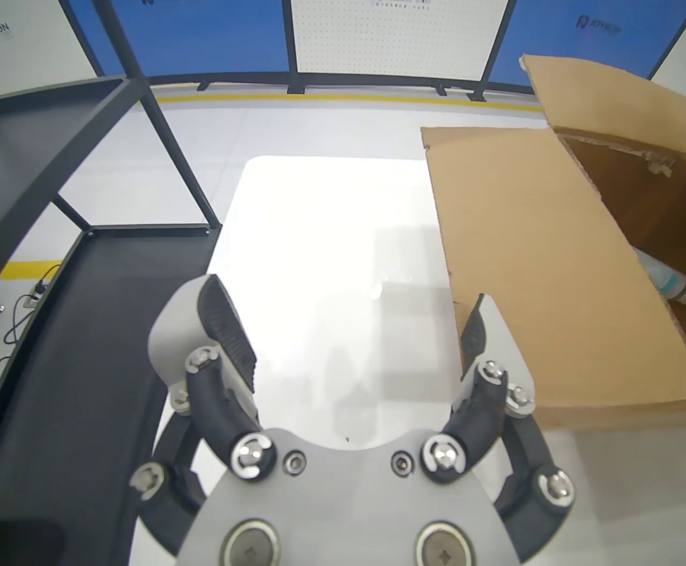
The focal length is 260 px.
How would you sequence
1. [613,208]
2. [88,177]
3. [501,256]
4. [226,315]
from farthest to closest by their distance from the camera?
[88,177], [613,208], [501,256], [226,315]

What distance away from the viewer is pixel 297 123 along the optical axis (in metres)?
1.730

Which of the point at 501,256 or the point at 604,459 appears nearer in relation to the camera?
the point at 501,256

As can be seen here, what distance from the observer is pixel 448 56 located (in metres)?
1.801

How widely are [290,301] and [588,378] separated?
0.262m

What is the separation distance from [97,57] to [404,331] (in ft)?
9.525

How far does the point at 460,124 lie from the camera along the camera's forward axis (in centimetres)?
178.6

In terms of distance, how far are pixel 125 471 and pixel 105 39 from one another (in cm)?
269.7

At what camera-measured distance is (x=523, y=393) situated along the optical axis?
7.8cm

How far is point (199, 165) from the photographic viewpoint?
1.456m

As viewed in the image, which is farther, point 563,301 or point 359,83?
point 359,83

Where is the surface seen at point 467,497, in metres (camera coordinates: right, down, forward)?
(0.025, 0.047, 0.053)

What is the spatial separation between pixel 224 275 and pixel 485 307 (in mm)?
297

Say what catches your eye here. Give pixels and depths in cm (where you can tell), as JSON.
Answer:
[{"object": "box", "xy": [529, 265], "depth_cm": 14.9}, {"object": "bottle", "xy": [661, 277]}]

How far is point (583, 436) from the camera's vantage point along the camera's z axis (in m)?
0.231

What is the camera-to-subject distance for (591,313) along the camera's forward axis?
0.134 metres

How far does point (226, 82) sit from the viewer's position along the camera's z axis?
1.922 metres

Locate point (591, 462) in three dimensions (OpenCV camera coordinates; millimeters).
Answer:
(229, 170, 218)
